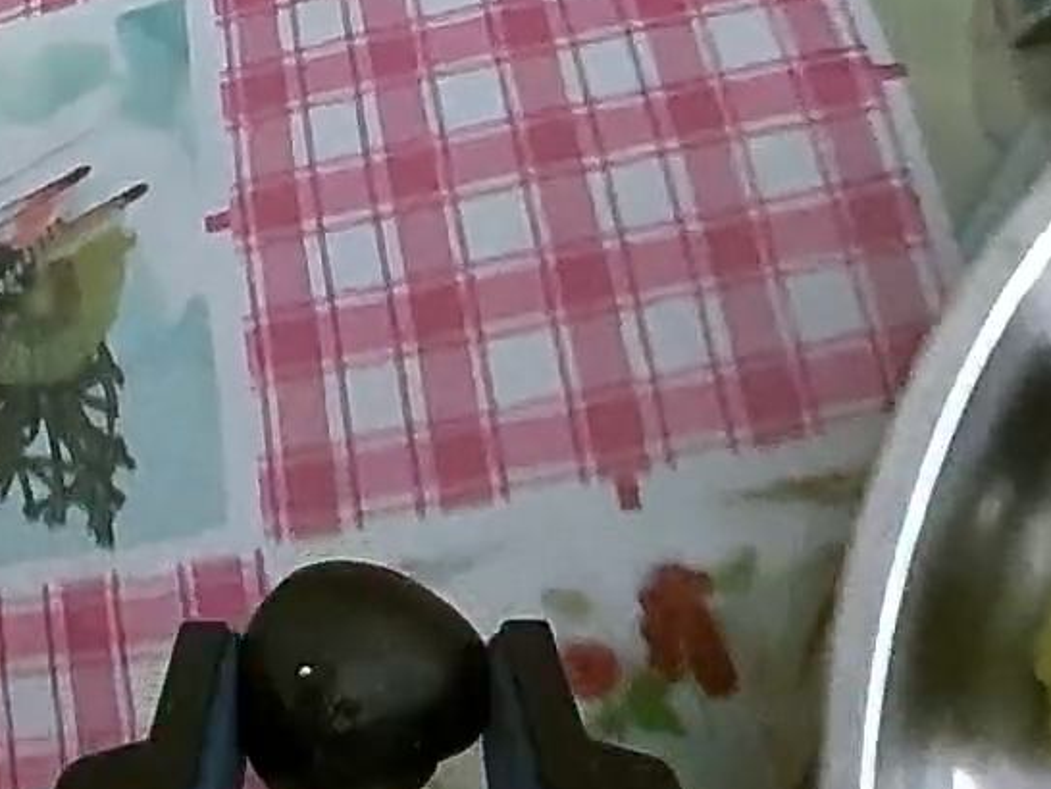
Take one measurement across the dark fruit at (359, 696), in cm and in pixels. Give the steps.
Actual span ≈ 2.4 cm
Endpoints: (267, 596), (432, 774)
Span in the image = √((432 - 267)² + (774 - 596)²) = 243 px
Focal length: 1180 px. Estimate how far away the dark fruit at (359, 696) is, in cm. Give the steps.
Depth = focal length · actual span / span in the image = 1180 · 2.4 / 243 = 11.7 cm
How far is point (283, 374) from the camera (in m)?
0.205
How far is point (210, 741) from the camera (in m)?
0.098
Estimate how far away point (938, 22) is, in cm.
19.1
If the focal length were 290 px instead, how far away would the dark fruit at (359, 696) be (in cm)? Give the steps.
Depth = focal length · actual span / span in the image = 290 · 2.4 / 243 = 2.9 cm
